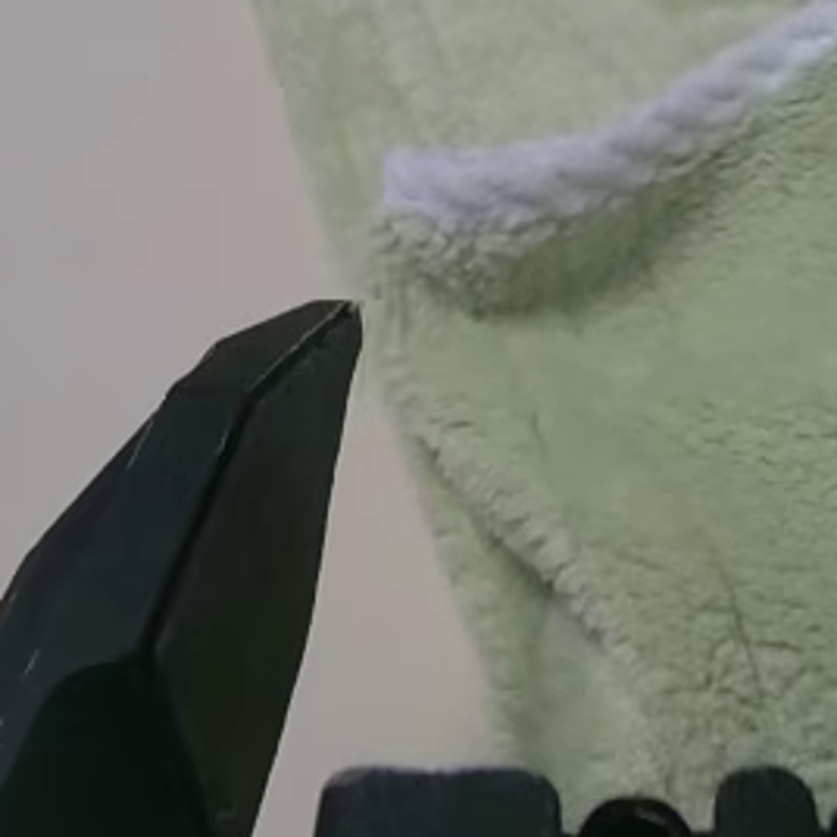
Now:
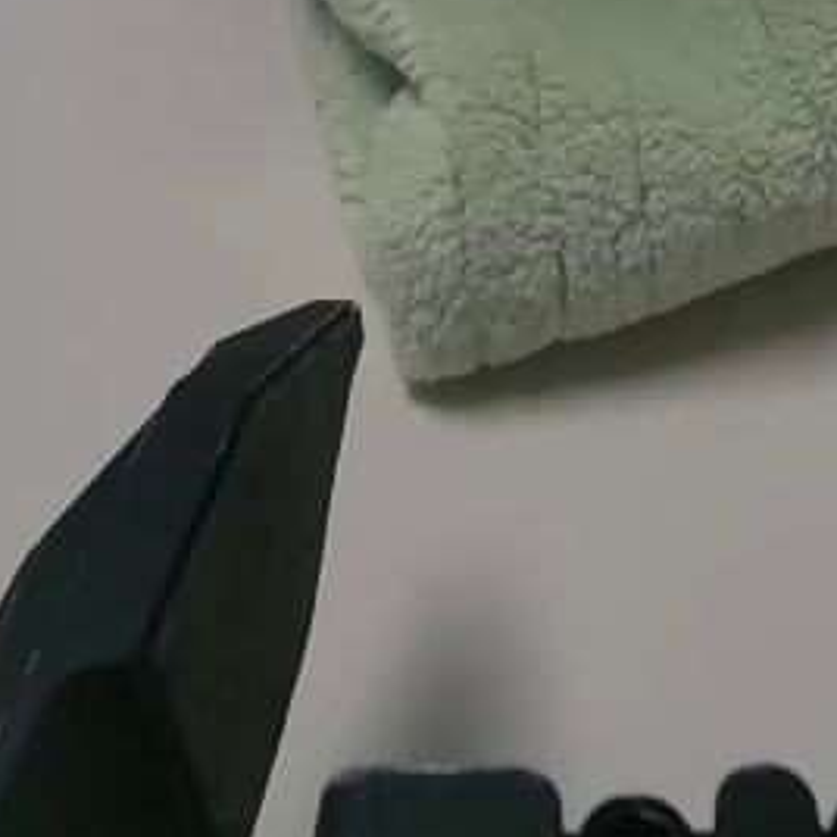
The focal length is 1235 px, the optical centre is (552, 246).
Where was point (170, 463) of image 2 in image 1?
on the gripper
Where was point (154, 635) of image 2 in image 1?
on the gripper
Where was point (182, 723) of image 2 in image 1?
on the gripper
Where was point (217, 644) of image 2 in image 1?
on the gripper
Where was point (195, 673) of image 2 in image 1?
on the gripper
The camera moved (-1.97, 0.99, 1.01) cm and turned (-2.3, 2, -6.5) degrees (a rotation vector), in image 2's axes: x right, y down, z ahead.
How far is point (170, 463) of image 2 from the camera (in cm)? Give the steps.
Match in image 1: it moves with the camera, so can't triangulate
Depth ≈ 9.1 cm
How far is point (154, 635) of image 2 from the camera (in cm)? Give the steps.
Match in image 1: it moves with the camera, so can't triangulate
Depth ≈ 7.7 cm
